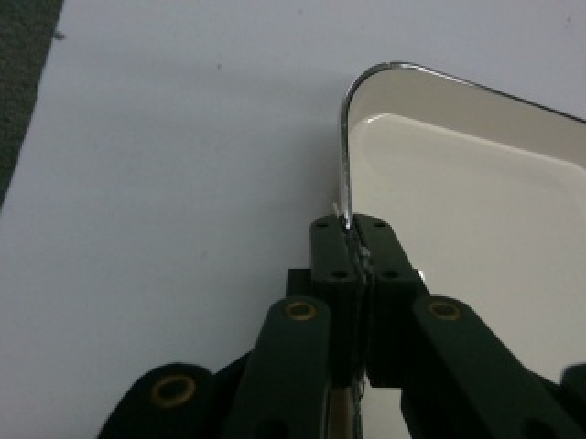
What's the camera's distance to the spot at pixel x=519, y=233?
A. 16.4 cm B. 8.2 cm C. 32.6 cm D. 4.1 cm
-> A
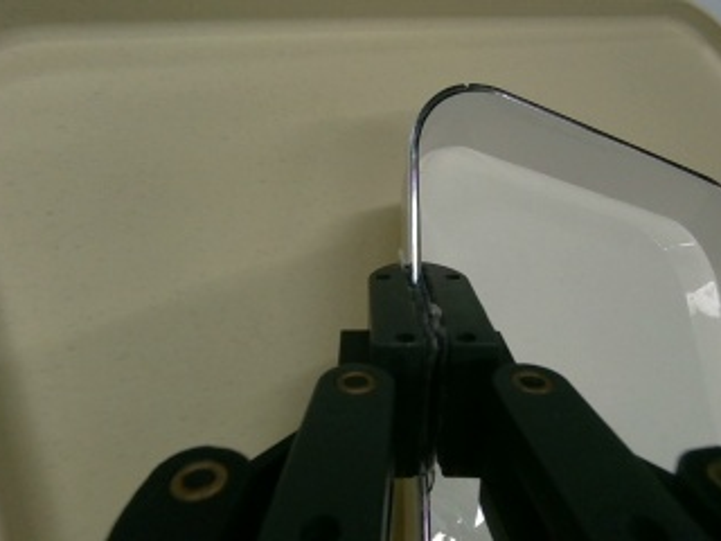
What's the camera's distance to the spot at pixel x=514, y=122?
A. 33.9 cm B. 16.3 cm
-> B
